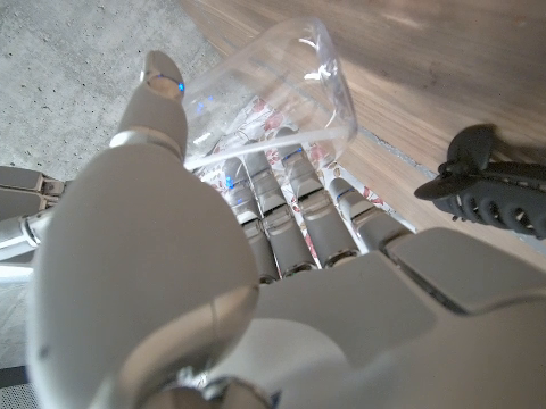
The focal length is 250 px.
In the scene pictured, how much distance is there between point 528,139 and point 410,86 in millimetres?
68

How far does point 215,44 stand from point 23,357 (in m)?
1.486

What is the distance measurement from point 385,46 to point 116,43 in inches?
27.24

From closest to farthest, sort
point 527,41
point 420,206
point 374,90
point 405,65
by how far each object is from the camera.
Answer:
point 527,41
point 405,65
point 374,90
point 420,206

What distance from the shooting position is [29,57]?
52.7 centimetres

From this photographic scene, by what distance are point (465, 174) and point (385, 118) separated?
102 mm

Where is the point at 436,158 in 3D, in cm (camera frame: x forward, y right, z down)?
(22.6, 13.4, -3.5)

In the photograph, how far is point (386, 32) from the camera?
15.6cm

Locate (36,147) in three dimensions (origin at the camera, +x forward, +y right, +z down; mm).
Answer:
(632, -639, -142)

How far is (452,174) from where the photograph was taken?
0.164 meters

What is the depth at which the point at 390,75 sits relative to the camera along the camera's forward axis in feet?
0.608

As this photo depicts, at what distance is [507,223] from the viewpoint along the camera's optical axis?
0.469ft

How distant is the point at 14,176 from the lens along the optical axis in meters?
0.194

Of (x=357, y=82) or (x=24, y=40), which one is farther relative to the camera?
(x=24, y=40)

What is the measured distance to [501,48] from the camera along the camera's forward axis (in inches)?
4.45

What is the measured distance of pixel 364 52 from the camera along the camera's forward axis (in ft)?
0.617

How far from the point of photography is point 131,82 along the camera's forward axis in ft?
2.203

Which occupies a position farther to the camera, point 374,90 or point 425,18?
point 374,90

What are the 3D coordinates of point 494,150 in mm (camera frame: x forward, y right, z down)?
(164, 130, -29)

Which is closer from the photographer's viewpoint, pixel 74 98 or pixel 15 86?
pixel 15 86

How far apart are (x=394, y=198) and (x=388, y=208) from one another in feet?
0.343

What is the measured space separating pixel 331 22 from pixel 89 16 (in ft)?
2.110

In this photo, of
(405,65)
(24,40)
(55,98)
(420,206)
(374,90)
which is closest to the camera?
(405,65)
